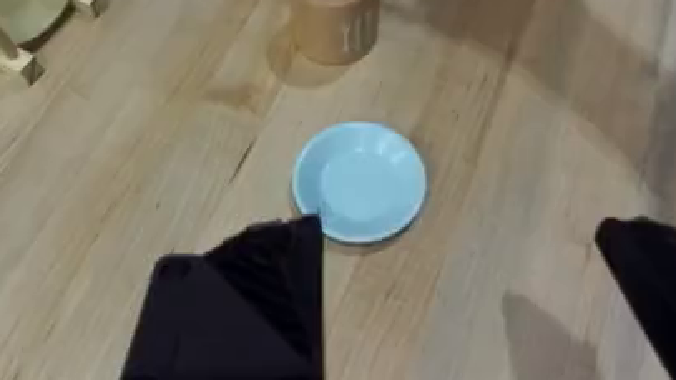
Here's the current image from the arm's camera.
Question: Compared with the spot at pixel [303, 77], is the spot at pixel [459, 246] closer to the camera? Yes or no?
Answer: Yes

Question: Looking at this photo, what's the depth of the blue plate @ [362, 181]?
Answer: About 36.4cm

Question: For this image, determine the depth of the spot at pixel [70, 236].
Answer: About 35.3cm

Question: In this picture, how far from the camera is the spot at pixel [426, 168]?
Answer: About 37.2cm

Question: What is the distance between the camera and the spot at pixel [416, 244]?
Answer: About 35.0cm

Question: If I'm looking through this camera, how far away is the spot at pixel [206, 196]?
Answer: About 36.4cm

